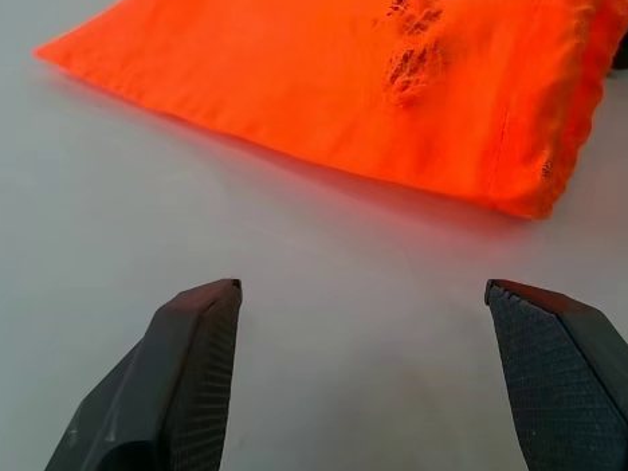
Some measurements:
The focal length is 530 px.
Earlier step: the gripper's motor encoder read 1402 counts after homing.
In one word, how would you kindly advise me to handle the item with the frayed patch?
Gently.

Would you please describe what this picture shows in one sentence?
A piece of bright orange fabric with a frayed patch lies on a pale grey surface, with two dark gripper jaws in the foreground.

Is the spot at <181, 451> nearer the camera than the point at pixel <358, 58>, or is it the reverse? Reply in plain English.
Measured from the camera, the closer of the spot at <181, 451> and the point at pixel <358, 58> is the spot at <181, 451>.

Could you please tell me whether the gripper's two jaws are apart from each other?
Yes, the two jaws are apart.

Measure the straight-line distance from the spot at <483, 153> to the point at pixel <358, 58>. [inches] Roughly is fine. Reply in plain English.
The distance from the spot at <483, 153> to the point at pixel <358, 58> is 2 in.

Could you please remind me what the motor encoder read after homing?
The motor encoder read 1402 counts after homing.

